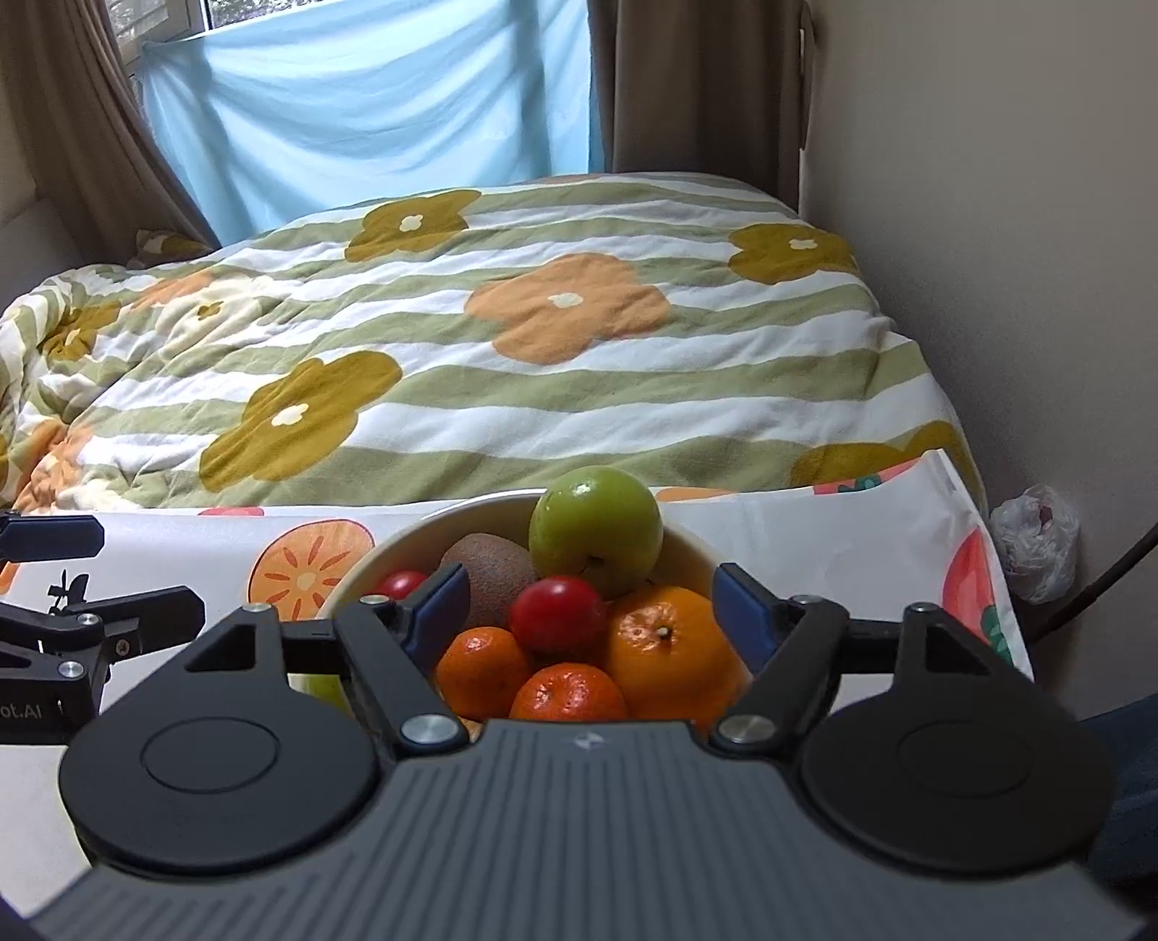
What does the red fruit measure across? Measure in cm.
3.3 cm
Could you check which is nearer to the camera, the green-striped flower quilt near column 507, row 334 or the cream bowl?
the cream bowl
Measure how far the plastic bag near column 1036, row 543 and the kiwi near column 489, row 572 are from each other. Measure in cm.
69.7 cm
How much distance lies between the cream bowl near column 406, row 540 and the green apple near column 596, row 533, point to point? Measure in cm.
9.6 cm
